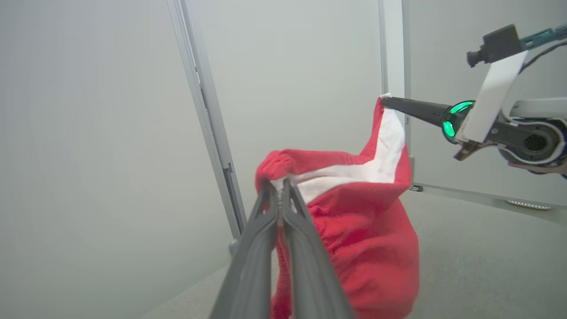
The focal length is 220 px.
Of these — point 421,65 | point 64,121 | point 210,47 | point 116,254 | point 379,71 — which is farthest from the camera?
point 379,71

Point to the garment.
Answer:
[367,239]

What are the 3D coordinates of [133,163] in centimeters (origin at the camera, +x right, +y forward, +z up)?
(-36.3, 53.0, -2.5)

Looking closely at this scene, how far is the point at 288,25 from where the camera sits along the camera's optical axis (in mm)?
784

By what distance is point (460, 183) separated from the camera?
0.996 meters

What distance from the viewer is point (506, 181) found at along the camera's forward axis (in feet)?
2.782

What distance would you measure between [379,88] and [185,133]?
1020 millimetres

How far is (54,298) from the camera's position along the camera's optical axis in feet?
1.450

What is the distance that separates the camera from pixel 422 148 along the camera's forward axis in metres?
1.101

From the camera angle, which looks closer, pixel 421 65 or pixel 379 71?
pixel 421 65

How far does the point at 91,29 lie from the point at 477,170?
4.557 ft

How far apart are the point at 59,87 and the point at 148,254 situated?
1.433 feet

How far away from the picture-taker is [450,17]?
852 mm

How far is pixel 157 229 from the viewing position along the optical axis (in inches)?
22.63

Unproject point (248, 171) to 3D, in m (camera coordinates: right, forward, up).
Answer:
(-0.116, 0.751, -0.062)

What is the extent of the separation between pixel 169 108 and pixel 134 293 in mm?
489

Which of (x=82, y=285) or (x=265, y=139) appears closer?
(x=82, y=285)

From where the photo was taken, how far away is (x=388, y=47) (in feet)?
3.584
